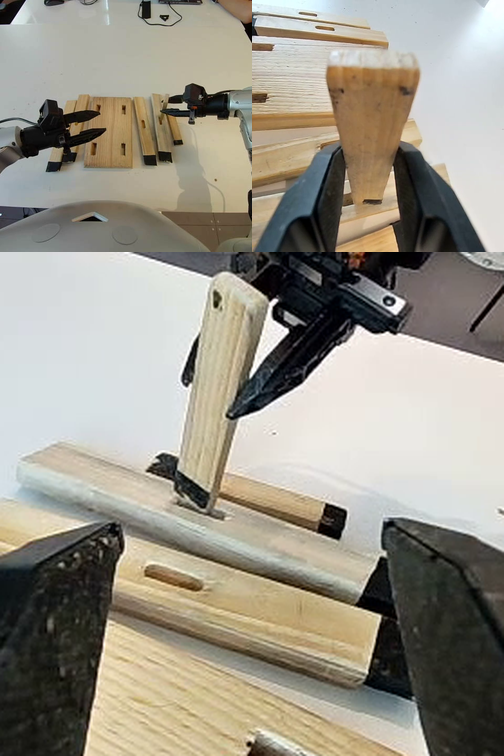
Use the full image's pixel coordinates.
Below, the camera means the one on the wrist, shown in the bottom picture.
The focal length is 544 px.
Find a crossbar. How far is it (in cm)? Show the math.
Location: (221, 385)
Edges: (185, 504), (244, 280)
Span in pixels = sqrt((244 - 185)^2 + (504 - 280)^2) = 232 px
Real span ≈ 11.9 cm
Depth = focal length * real span / span in pixels = 544 * 11.9 / 232 = 27.9 cm
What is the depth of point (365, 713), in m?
0.245
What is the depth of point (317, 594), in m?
0.273
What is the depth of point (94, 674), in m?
0.088
